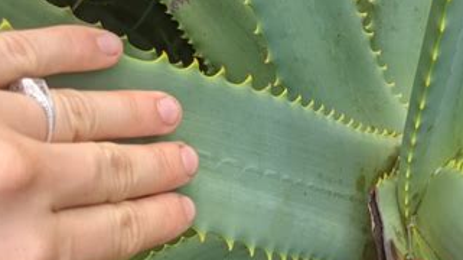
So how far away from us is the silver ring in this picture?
approx. 0.403 metres
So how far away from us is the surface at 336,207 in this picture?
approx. 0.455 metres
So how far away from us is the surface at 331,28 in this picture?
approx. 0.477 metres
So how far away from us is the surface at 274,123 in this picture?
approx. 0.439 metres
